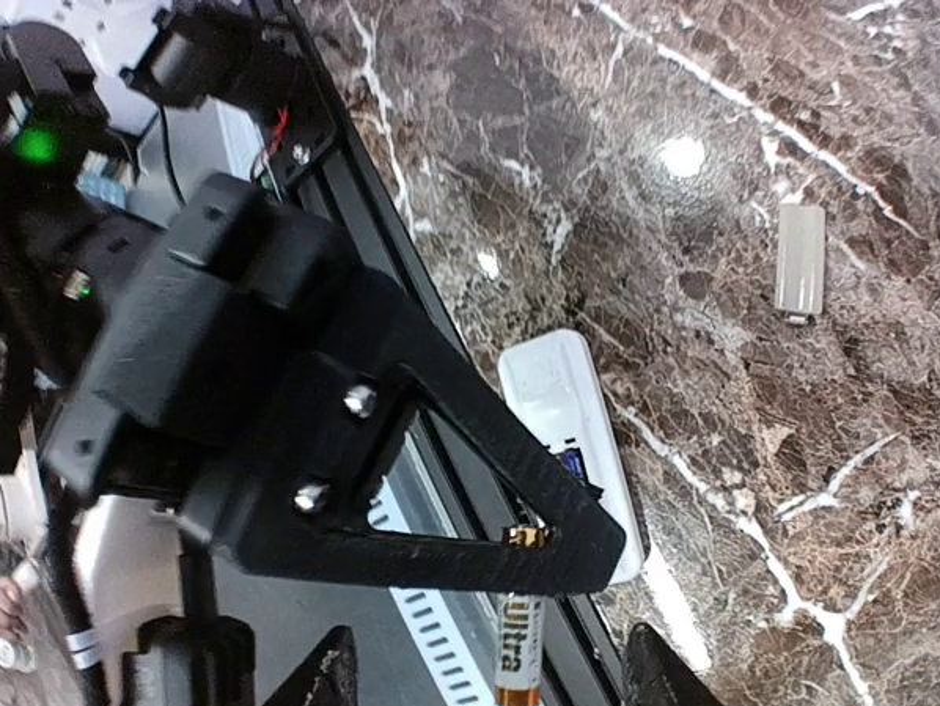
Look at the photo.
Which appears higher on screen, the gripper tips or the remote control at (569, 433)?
the remote control at (569, 433)

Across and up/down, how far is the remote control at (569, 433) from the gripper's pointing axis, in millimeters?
right by 39 millimetres / down by 49 millimetres

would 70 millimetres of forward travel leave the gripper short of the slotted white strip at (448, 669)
yes

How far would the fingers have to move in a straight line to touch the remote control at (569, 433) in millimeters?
about 174 millimetres

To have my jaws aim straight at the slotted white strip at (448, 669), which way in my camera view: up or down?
down

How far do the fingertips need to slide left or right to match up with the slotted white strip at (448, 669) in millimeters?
left by 26 millimetres

